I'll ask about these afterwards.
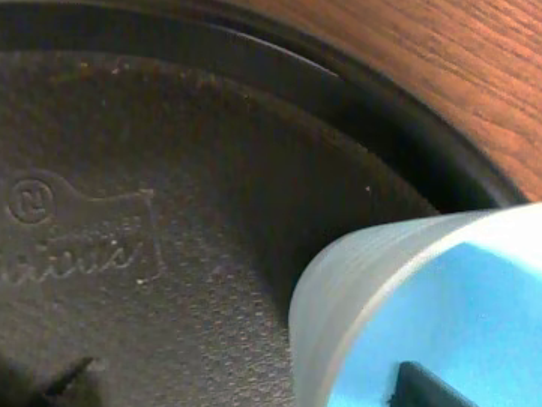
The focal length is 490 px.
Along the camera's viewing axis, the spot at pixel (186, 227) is 15 cm out.
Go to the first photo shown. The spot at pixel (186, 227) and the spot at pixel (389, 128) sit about 7 cm from each other.
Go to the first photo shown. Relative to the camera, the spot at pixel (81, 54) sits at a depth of 15 cm.
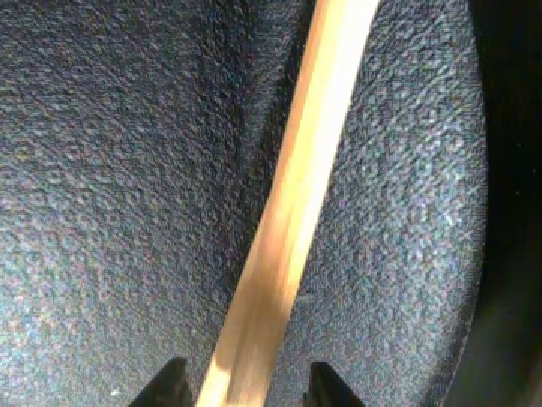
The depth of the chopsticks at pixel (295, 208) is 9 cm.
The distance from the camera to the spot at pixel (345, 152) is 9 cm.
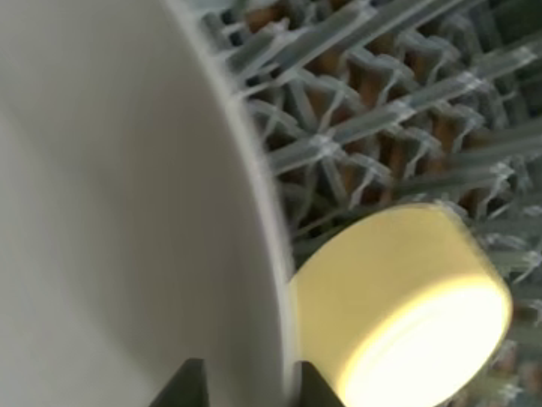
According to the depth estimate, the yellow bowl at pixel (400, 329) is 21 cm from the camera.
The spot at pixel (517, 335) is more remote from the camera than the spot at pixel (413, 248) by 16 cm.
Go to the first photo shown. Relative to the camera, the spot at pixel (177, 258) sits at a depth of 15 cm.
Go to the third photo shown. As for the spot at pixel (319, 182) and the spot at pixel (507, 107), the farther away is the spot at pixel (507, 107).
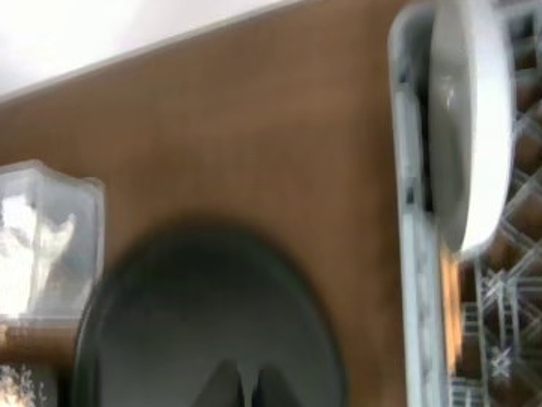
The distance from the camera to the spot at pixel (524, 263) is 40 cm.
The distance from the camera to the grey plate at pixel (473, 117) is 31 cm.
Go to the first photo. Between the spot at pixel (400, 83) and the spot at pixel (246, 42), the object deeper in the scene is the spot at pixel (400, 83).
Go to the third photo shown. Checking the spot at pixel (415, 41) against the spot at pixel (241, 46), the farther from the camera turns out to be the spot at pixel (415, 41).
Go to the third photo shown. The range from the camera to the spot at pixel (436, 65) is 36 cm.
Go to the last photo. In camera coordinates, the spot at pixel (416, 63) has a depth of 39 cm.
